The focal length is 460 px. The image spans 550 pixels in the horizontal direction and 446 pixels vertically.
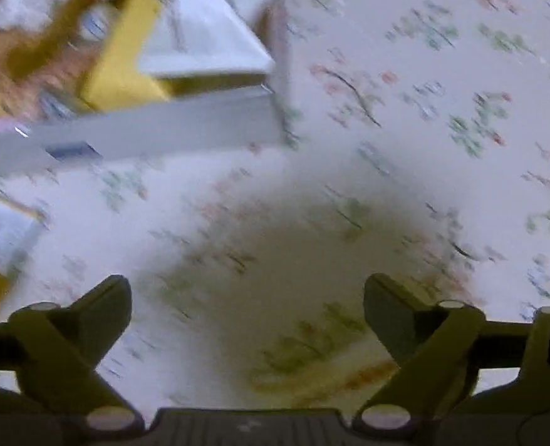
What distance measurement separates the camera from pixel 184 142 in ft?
0.821

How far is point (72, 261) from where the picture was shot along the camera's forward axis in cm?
24.4

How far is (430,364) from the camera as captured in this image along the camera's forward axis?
2.89 inches

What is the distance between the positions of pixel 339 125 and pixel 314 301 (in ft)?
0.331

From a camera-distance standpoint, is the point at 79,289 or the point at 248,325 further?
the point at 79,289

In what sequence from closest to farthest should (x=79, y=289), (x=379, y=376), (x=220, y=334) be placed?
(x=379, y=376)
(x=220, y=334)
(x=79, y=289)

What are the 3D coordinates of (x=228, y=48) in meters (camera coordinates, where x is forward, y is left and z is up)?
(0.219, 0.022, 0.086)

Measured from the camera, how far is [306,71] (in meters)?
0.275

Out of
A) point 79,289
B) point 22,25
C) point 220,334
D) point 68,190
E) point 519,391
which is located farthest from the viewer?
point 22,25

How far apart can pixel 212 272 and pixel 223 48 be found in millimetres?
112

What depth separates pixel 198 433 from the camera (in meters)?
0.056

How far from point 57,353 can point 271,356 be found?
143 millimetres

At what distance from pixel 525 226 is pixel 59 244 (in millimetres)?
256

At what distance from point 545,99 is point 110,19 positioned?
0.936ft

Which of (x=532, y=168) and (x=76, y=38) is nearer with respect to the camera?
(x=532, y=168)

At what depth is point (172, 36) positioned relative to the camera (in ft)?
0.732

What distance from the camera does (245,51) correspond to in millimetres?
217

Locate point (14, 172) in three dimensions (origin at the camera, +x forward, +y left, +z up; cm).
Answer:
(27.4, 17.2, 3.1)

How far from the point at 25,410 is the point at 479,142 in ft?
0.804

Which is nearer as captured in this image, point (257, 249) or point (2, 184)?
point (257, 249)

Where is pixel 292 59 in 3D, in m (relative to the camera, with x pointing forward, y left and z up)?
(0.281, -0.012, 0.102)

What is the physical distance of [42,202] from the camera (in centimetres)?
26.7

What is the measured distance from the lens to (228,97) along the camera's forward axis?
0.216m
